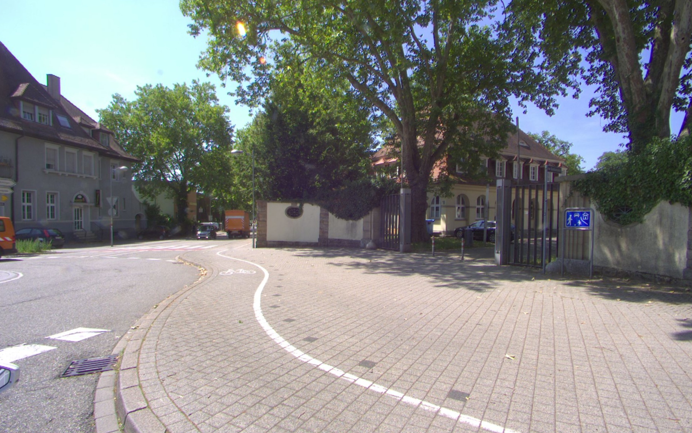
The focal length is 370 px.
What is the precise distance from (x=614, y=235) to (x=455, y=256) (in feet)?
22.7

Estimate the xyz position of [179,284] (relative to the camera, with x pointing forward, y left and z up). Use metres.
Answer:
(9.25, 4.25, -1.66)

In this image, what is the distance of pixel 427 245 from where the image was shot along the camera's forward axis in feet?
65.6

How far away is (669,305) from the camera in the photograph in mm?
6533

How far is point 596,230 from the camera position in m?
10.4

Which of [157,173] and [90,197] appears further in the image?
[157,173]

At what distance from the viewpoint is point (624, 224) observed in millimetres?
9874

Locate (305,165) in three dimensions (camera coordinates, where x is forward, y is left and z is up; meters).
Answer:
(22.38, 2.51, 3.01)

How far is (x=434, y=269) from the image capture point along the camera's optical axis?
12.1m

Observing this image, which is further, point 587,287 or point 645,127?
point 645,127

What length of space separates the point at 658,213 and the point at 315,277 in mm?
8738

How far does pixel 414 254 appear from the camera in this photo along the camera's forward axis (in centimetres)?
1727

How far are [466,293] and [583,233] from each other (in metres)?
5.40

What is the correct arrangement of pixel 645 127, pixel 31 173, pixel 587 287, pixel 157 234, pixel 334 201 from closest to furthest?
pixel 587 287, pixel 645 127, pixel 334 201, pixel 31 173, pixel 157 234

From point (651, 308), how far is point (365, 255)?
1106 centimetres

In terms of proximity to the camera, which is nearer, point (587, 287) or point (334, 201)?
point (587, 287)

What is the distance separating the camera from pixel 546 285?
29.5 feet

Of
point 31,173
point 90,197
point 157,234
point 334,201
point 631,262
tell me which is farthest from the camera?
point 157,234

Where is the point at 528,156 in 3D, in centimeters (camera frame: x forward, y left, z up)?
(3502, -1730, 548)

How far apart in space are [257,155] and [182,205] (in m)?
27.3

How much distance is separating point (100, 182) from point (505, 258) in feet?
121

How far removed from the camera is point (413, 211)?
2142cm

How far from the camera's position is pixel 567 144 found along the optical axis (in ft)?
153
